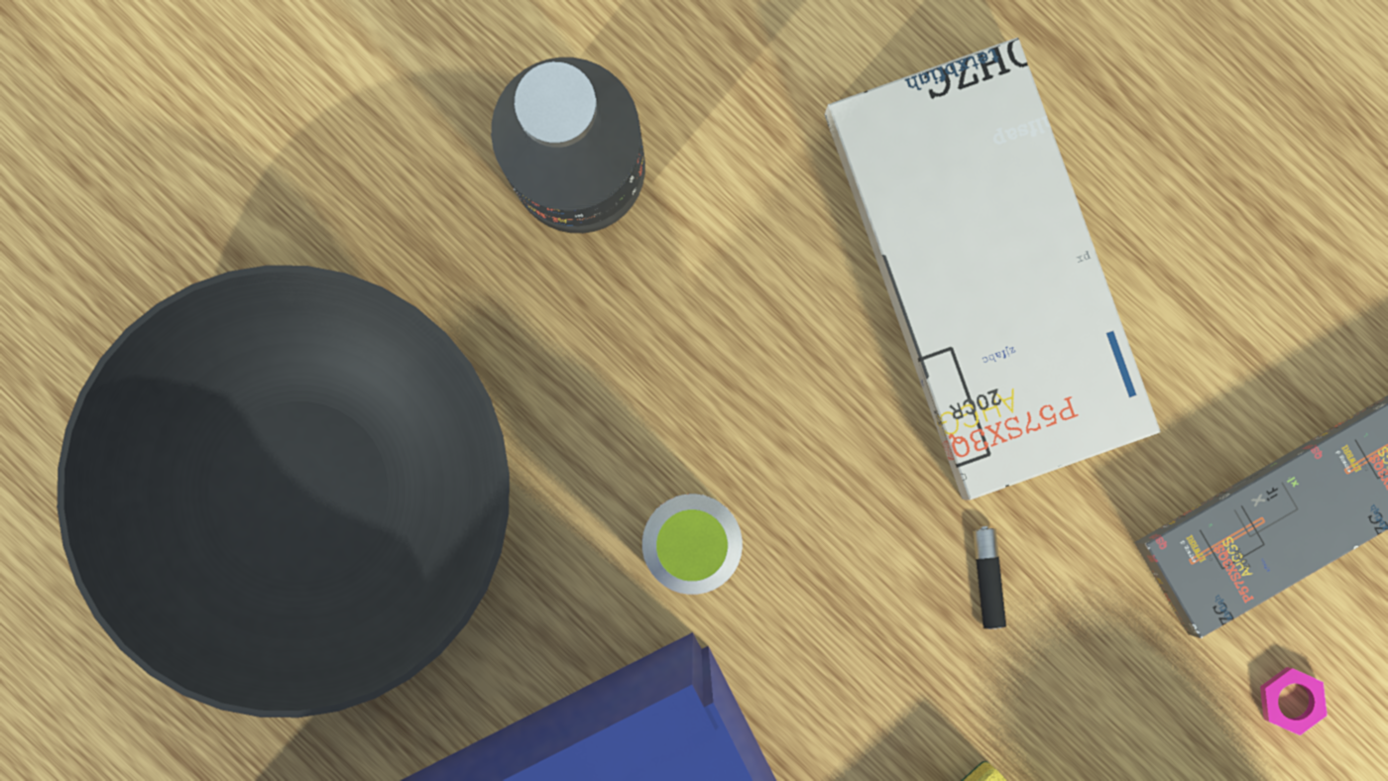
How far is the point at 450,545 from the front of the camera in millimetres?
1355

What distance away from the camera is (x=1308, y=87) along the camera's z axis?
4.537 feet

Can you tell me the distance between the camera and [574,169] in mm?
1214

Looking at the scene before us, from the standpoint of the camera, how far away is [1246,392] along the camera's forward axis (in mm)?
1379

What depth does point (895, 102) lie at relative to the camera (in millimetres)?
1344

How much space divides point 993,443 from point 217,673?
0.350 m

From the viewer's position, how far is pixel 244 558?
54.03 inches

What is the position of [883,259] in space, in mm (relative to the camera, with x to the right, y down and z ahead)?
(82, -57, 1343)

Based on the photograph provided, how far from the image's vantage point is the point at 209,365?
1363mm

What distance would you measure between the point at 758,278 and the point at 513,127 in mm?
201

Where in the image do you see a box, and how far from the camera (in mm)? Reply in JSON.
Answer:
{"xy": [990, 270], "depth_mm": 1342}

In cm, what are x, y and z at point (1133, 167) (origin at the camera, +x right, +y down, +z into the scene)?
(19.6, -10.0, 138.2)

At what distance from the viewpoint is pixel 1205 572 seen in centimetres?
134.0

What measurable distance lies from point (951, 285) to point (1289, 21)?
20.0 centimetres

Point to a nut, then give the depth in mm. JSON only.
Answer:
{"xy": [1312, 711], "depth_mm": 1361}

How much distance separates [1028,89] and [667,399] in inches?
8.26
